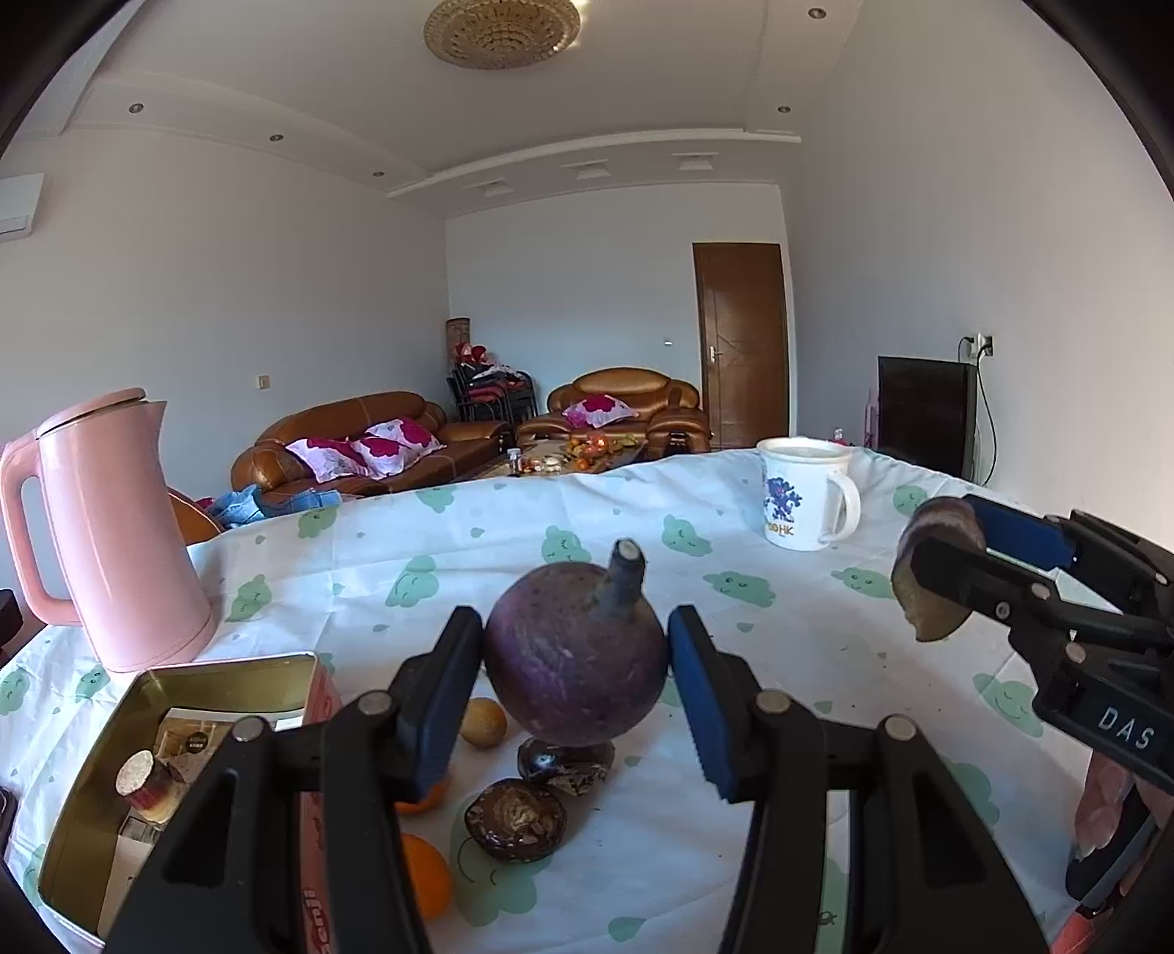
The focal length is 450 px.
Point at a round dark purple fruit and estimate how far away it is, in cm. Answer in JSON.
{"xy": [577, 650], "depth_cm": 9.8}
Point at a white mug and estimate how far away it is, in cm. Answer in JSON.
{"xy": [808, 485], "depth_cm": 36.9}
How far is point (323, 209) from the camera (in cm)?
249.8
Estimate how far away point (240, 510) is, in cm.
107.4
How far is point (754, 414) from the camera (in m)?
4.050
